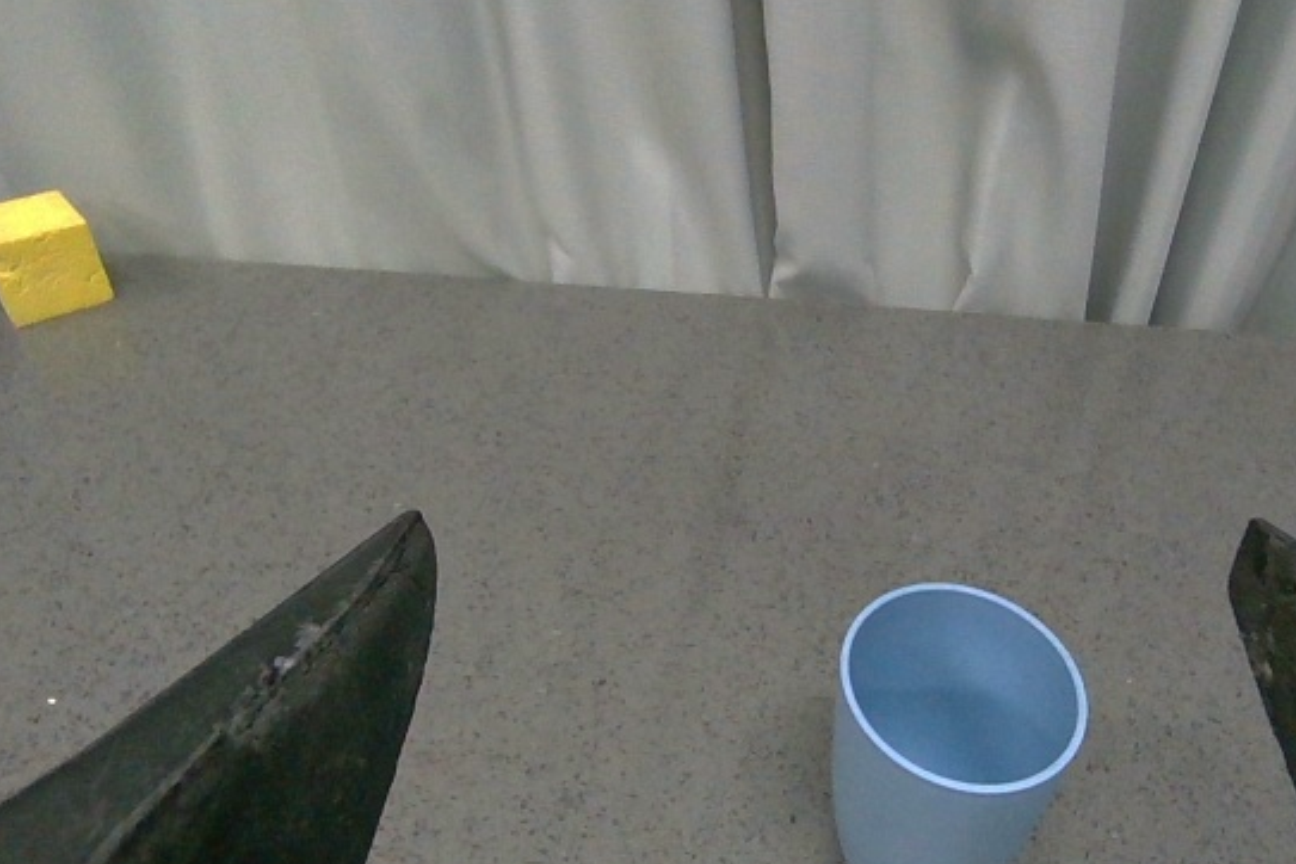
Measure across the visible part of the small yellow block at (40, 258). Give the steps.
Physical size ~ 8.3 cm
Opposite edges: (23, 197), (58, 317)
Size in the image = sqrt((58 - 23)**2 + (317 - 197)**2) = 125 px
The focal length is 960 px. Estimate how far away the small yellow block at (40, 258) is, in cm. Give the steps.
Depth = focal length * physical size / size in the image = 960 * 8.3 / 125 = 63.7 cm
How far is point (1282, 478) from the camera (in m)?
0.57
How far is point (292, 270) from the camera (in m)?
0.71
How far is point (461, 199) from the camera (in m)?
0.67
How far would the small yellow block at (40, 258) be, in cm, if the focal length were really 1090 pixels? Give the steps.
Depth = focal length * physical size / size in the image = 1090 * 8.3 / 125 = 72.4 cm
